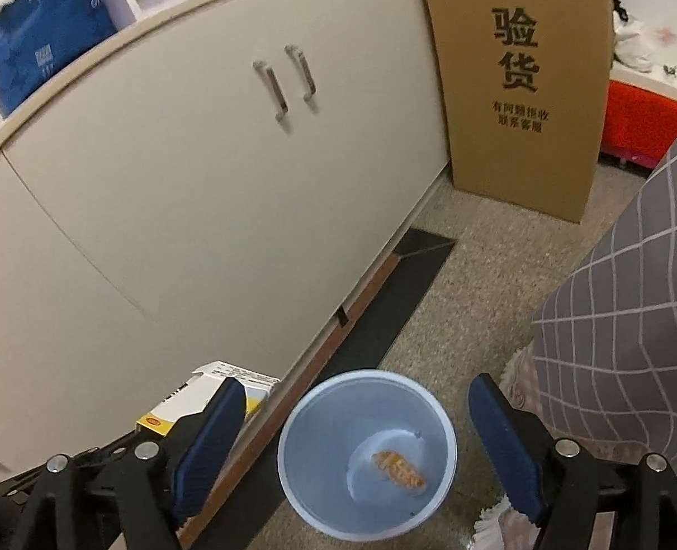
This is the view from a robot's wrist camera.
point (x=304, y=447) depth (m): 0.493
point (x=370, y=465) depth (from camera) (m): 0.583
farther of point (x=113, y=355) and point (x=403, y=498): point (x=403, y=498)
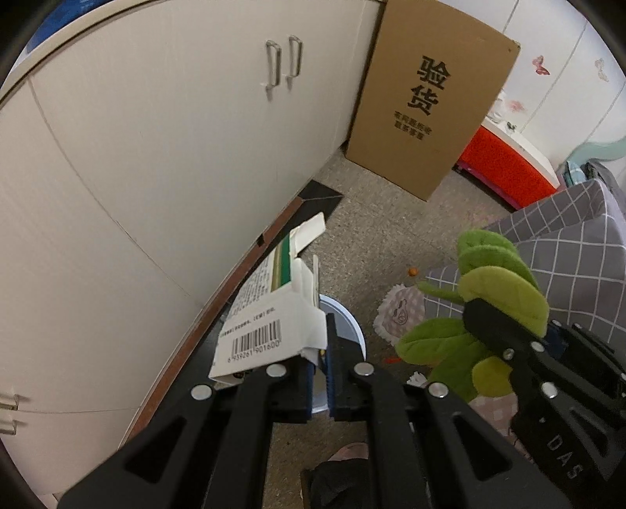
point (x=387, y=363) depth (m): 0.684
point (x=402, y=396) depth (from camera) (m): 0.063
farther of point (x=263, y=362) and point (x=244, y=153): point (x=244, y=153)
